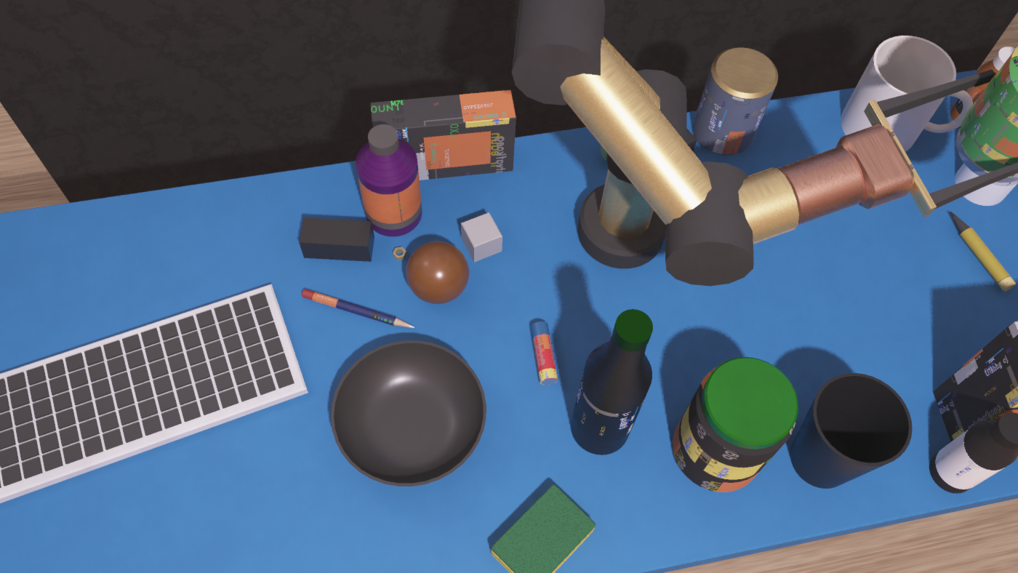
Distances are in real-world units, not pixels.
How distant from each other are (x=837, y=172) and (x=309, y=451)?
55.7 cm

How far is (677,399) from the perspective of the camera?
0.954 metres

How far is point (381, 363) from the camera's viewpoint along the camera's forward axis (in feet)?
3.074

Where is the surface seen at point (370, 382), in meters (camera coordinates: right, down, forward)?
(-0.140, 0.097, 0.936)

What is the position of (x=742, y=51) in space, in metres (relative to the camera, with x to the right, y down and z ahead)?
(0.262, -0.263, 1.038)

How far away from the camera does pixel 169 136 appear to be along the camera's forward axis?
4.823ft

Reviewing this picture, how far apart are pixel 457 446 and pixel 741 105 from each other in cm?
48.4

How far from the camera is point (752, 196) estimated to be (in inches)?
30.84

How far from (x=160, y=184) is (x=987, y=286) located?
1.257 meters

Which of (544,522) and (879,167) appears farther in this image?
(544,522)

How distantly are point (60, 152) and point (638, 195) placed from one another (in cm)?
98.7

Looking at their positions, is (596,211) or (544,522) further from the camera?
(596,211)

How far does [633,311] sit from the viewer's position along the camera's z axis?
74.1cm

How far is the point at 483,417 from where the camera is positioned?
0.896 m

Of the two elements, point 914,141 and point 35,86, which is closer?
point 914,141

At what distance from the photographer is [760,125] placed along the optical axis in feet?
3.703

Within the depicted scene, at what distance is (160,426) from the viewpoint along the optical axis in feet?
2.971

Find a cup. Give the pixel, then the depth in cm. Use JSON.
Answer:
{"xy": [851, 429], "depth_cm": 91.2}

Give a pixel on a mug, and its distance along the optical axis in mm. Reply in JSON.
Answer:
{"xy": [908, 75], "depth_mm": 1107}
